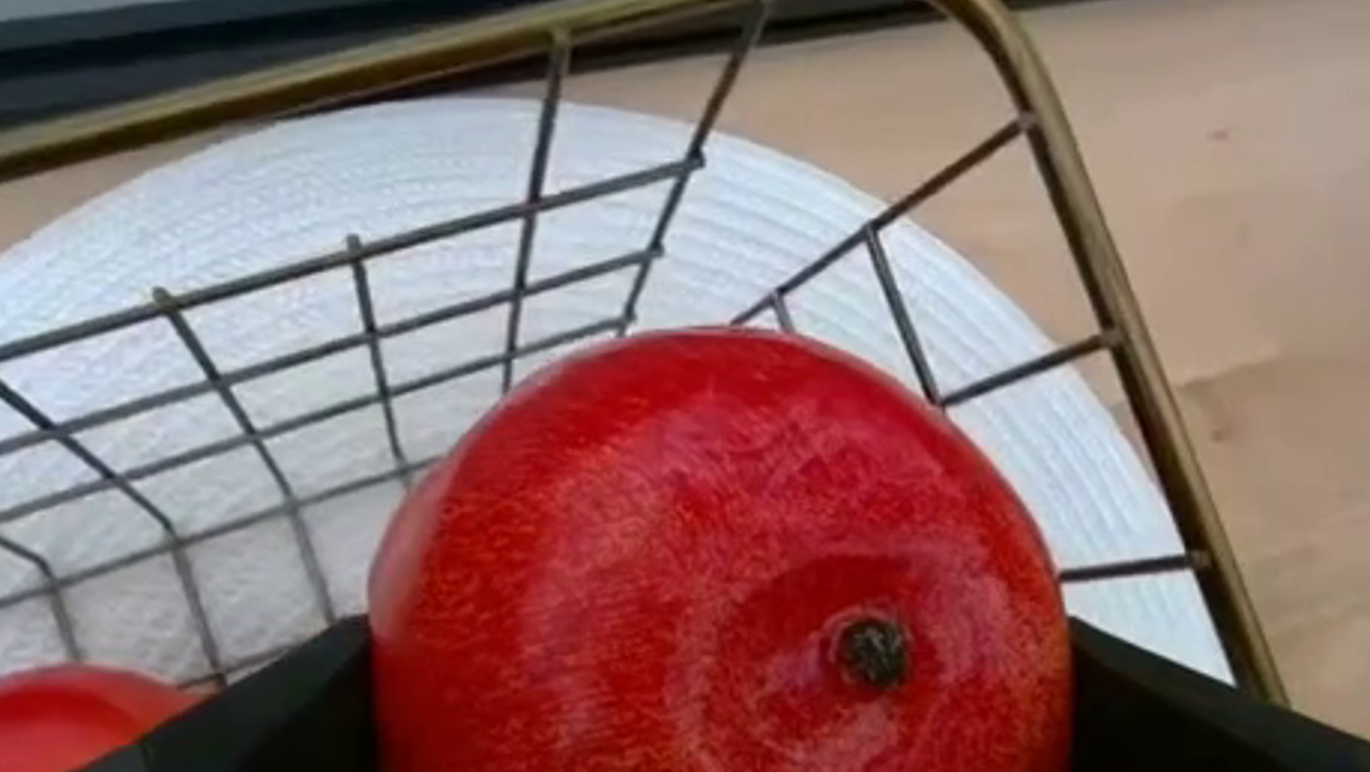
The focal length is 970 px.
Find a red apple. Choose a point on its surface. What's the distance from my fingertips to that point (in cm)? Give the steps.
Where the fingertips would meet: at (707, 672), depth ≈ 11.0 cm
Red apple: at (719, 674), depth ≈ 7.8 cm
Ahead = object depth − fingertip depth = 7.8 − 11.0 = -3.2 cm
Right of the fingertips ≈ -0.2 cm
Down from the fingertips ≈ -0.5 cm
Total distance = √(ahead² + right² + down²) = √((-3.2)² + (-0.2)² + (-0.5)²) = 3.2 cm
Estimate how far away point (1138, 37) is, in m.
0.272
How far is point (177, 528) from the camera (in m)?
0.203
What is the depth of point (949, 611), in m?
0.083
